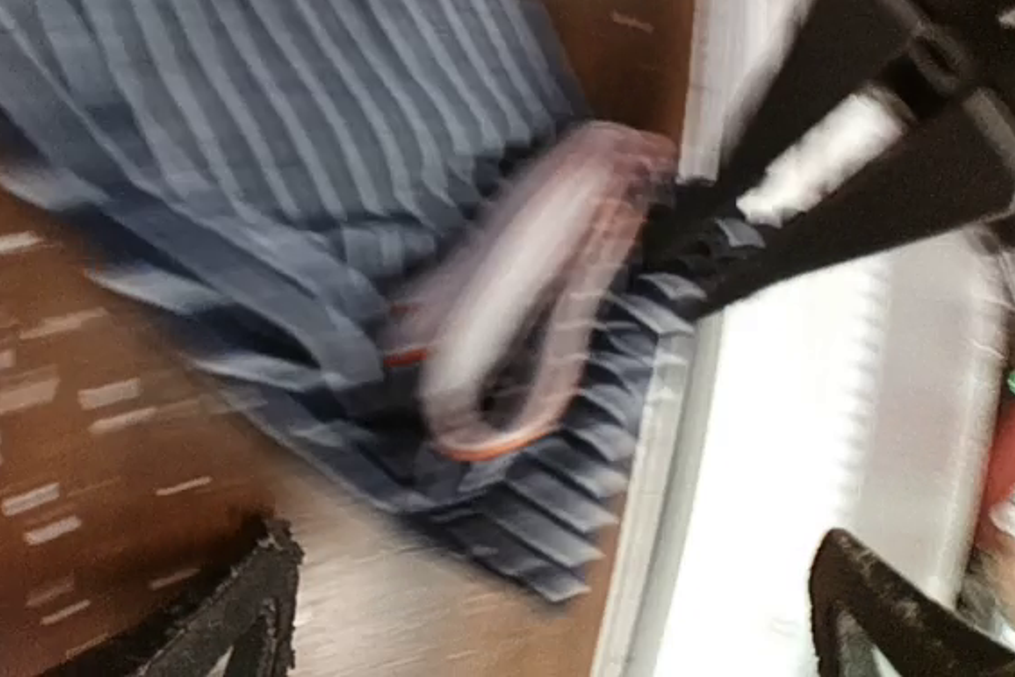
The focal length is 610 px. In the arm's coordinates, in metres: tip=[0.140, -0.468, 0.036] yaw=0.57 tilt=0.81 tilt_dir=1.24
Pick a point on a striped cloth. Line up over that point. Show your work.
Striped cloth: pixel (252, 45)
Where the gripper would land: (494, 540)
Error right in the image ≈ -0.042 m
Error up in the image ≈ 0.088 m
Image right, in the arm's axes = (cos(yaw), sin(yaw)) = (cos(0.57), sin(0.57)) = (0.842, 0.540)
Image up, in the arm's axes = (-sin(yaw), cos(yaw)) = (-0.540, 0.842)
Move = error right · image right + error up · image up = -0.042 · (0.842, 0.540) + 0.088 · (-0.540, 0.842) = (-0.083, 0.051) m
Goal = tip + move = (0.140, -0.468) + (-0.083, 0.051) = (0.057, -0.417) m
Distance to move = √((-0.083)² + 0.051²) = 0.097 m
Lined up before moving (within 0.02 m)? 0.097 ≥ 0.02, so no
